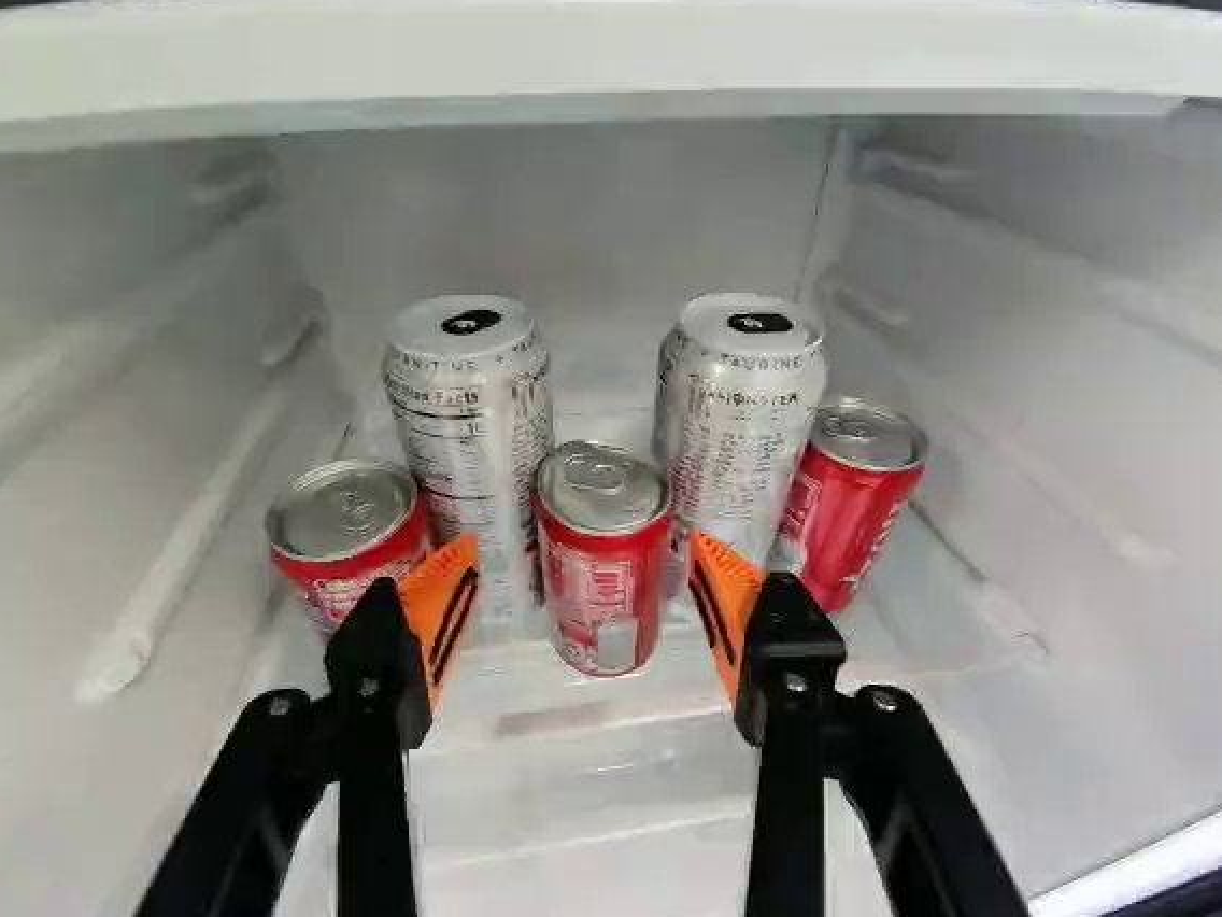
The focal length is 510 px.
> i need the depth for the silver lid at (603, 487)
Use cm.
around 20.2 centimetres
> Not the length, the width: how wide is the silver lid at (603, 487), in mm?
around 50 millimetres
